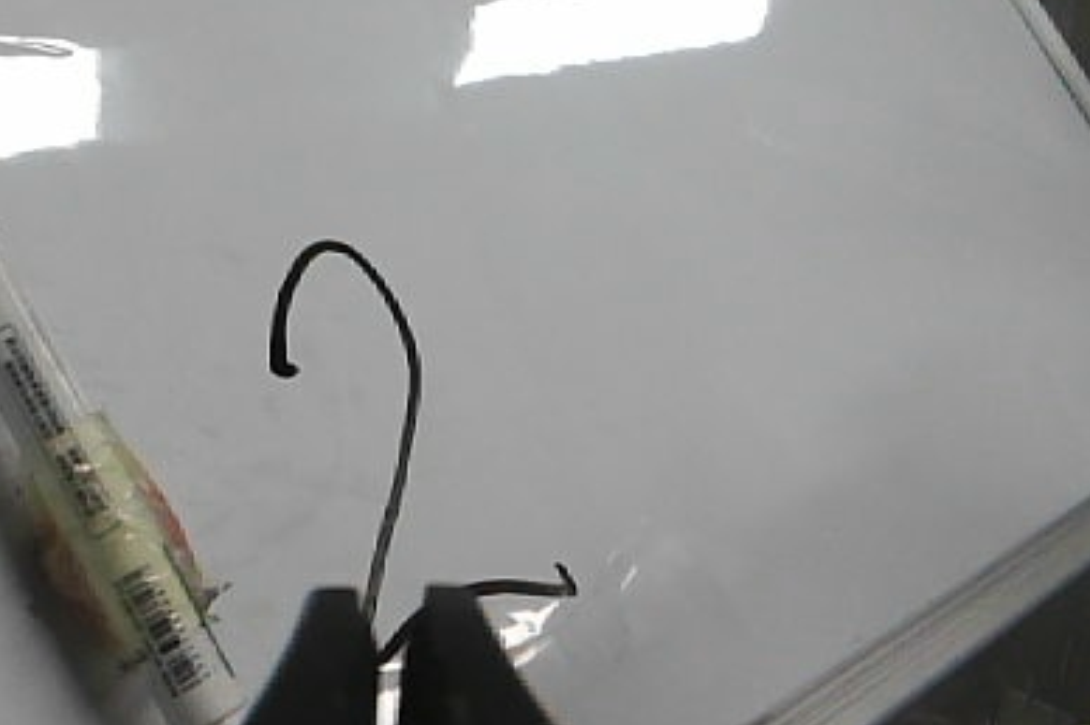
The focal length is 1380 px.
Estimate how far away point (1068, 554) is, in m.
0.471
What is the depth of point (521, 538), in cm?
33.9
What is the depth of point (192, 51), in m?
0.348
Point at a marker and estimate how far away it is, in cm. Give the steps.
Pixel: (116, 524)
Endpoints: (41, 496), (129, 452)
Span in the image = sqrt((129 - 41)^2 + (496 - 452)^2) = 98 px
True span ≈ 1.8 cm
Distance from the camera = focal length * true span / span in the image = 1380 * 1.8 / 98 = 25.3 cm
